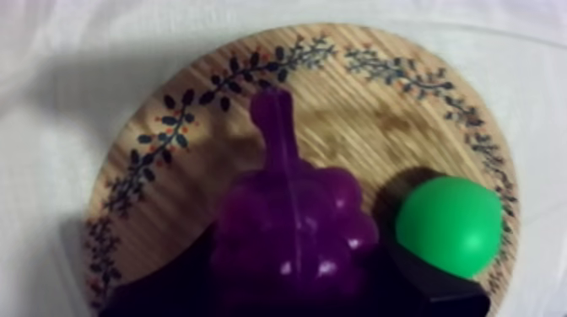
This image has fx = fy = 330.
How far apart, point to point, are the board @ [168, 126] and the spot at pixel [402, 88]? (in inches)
5.5 inches
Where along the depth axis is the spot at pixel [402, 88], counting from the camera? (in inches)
7.5 inches
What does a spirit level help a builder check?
It shows whether a surface is perfectly horizontal or vertical.
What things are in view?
Toy grapes, a green ball, a round wooden board, a white cloth, dark gripper jaws
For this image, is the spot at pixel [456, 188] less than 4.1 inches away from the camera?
no
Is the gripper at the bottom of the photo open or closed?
Open, with its jaws apart
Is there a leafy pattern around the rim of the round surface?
Yes, there is
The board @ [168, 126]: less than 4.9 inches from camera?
no
